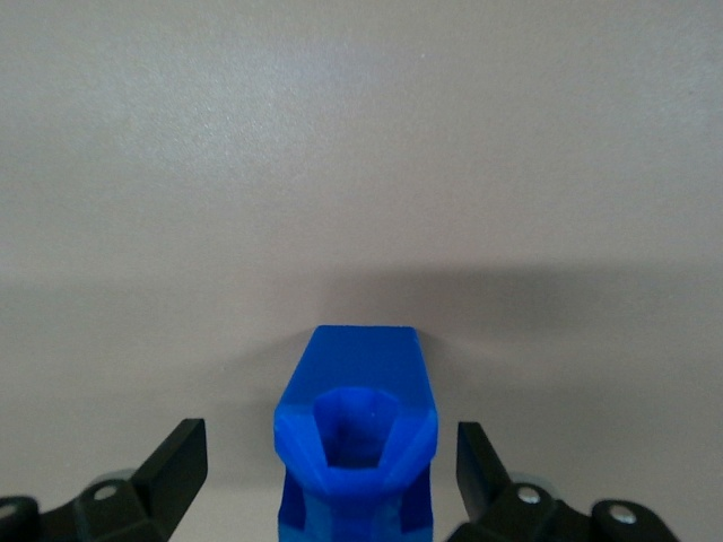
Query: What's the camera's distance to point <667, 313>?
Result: 193 mm
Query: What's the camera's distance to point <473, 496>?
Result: 115 mm
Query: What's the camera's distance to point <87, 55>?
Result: 184 mm
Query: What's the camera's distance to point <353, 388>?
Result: 132 mm
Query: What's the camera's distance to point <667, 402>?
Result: 200 mm
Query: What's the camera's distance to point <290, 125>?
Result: 186 mm
